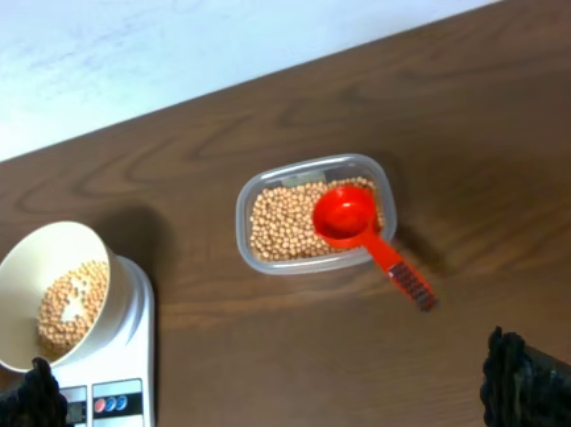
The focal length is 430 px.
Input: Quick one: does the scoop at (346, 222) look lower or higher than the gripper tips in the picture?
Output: Higher
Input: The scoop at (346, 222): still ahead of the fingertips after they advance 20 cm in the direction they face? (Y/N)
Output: Y
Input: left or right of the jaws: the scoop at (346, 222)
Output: Right
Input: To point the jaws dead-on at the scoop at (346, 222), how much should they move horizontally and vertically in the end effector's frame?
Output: Right by 8.9 cm, down by 10.1 cm
